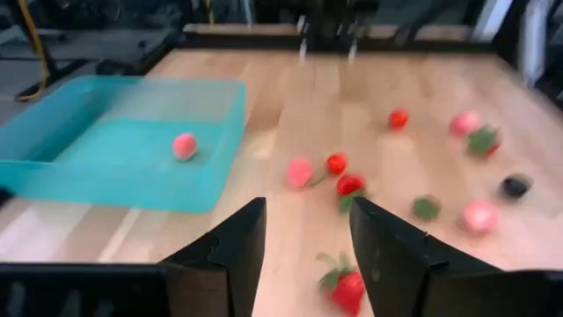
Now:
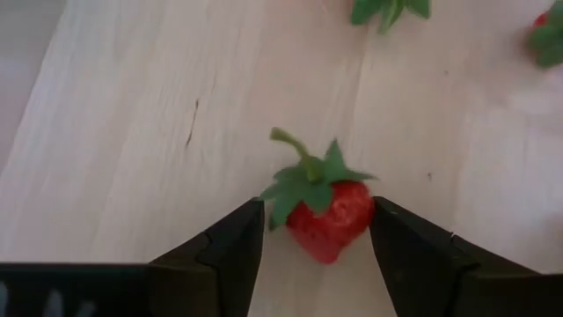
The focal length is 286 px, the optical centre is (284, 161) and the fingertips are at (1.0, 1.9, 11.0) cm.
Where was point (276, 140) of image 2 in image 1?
[318, 260]
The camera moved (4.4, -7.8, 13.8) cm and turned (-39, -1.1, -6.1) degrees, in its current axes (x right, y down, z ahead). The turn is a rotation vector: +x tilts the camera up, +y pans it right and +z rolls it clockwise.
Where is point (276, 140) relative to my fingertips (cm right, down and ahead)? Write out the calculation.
Match in image 1: (318, 260)
Lens distortion: small
Corrected for the turn = (318, 260) rotated by (39, 1.1, 6.1) degrees = (324, 61)
Disparity in y = 61 − 140 = -79 px
Pixels from centre = 61 − 161 = -100 px
Depth = (focal length × move down − pixels from centre × move ahead) / disparity = (286 × (-7.8) − (-100) × 13.8) / (-79) = (-2230.8 − (-1380)) / (-79) = -850.8 / (-79) = 10.8 cm
Right of the camera = (x − centre x) × depth / focal length = (276 − 284) × 10.8 / 286 = -0.3 cm
Down from the camera = (y − centre y) × depth / focal length = (140 − 161) × 10.8 / 286 = -0.8 cm
Offset = (right, down, depth) − fingertips = (-0.3, -0.8, 10.8) − (1.0, 1.9, 11.0) = (-1.3, -2.7, -0.2) cm
Between the fingers? no
